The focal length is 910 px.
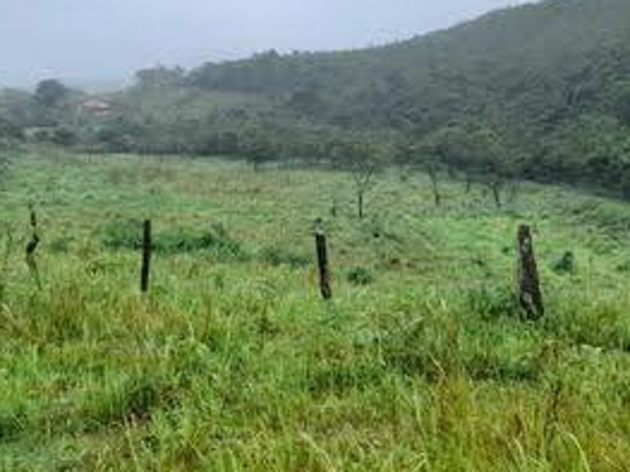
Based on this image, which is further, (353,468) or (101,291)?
(101,291)

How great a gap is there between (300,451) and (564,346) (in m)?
3.89

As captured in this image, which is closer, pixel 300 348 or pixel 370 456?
pixel 370 456

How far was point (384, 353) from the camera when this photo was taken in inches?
332

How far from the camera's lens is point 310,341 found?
30.3 feet

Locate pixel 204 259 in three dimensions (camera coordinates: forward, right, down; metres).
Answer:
(22.67, -2.79, 0.60)

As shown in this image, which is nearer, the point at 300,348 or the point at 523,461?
the point at 523,461

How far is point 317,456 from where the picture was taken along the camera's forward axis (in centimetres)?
571

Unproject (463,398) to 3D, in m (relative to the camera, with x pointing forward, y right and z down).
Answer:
(6.73, 1.05, 1.17)

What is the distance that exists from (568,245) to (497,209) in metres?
14.3

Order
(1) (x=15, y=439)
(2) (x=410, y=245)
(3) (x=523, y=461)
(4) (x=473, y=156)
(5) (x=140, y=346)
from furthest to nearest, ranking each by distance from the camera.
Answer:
(4) (x=473, y=156) → (2) (x=410, y=245) → (5) (x=140, y=346) → (1) (x=15, y=439) → (3) (x=523, y=461)

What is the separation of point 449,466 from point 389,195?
160ft

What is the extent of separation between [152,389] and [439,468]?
2.90 meters

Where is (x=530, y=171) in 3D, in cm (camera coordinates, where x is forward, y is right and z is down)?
(6721, 1521, -464)

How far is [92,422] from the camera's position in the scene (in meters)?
6.90

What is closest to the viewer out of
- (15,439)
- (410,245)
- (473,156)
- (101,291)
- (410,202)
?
(15,439)

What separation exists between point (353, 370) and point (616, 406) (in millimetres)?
2173

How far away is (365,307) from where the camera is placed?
11.0 m

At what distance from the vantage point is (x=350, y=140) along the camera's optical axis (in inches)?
2838

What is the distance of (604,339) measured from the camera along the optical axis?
9.43m

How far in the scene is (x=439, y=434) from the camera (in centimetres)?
611

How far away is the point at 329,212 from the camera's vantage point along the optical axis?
4267cm

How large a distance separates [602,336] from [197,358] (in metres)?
4.10
